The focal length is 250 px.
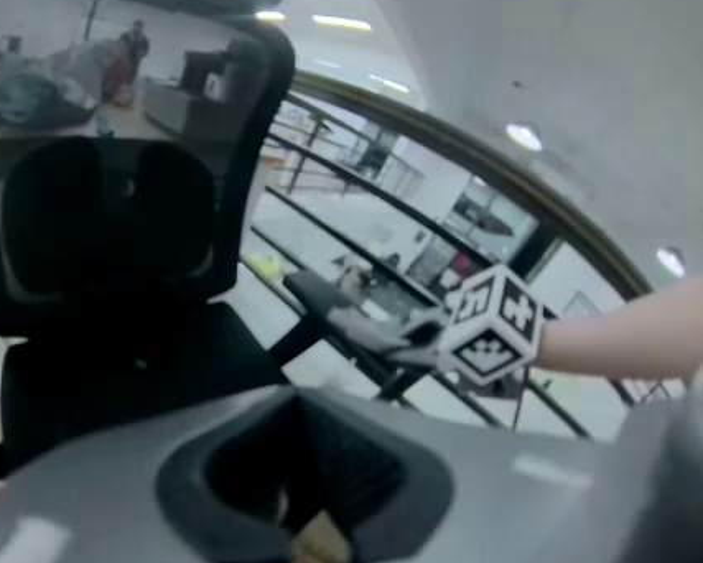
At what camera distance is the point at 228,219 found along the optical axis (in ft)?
1.294

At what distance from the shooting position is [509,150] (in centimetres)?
457.2

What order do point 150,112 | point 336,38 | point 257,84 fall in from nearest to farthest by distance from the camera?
point 150,112, point 257,84, point 336,38

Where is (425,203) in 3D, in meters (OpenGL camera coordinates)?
(1.646, 1.667, -5.294)

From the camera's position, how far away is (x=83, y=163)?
6.69 inches

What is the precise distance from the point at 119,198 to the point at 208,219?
14.9 cm

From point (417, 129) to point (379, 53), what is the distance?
14.891ft

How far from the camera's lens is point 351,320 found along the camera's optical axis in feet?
1.220

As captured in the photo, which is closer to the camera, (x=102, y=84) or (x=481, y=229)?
(x=102, y=84)

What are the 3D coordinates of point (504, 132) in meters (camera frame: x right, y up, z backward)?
(3.160, 2.821, -4.238)

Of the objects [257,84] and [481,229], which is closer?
[257,84]

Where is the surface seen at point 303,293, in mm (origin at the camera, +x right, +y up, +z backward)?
(-77, -21, -399)

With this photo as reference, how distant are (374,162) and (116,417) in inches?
180.72

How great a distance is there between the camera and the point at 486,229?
16.292 feet

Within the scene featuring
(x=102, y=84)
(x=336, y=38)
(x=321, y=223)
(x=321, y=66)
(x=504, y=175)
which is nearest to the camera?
(x=102, y=84)

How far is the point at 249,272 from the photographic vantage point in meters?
0.956

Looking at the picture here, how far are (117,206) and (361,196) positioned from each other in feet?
12.296

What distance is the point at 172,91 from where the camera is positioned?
0.222m

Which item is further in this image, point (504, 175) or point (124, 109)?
point (504, 175)

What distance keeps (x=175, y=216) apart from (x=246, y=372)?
1.013 feet

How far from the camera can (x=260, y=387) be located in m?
0.414

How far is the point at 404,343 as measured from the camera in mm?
343

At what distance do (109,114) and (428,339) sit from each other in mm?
503
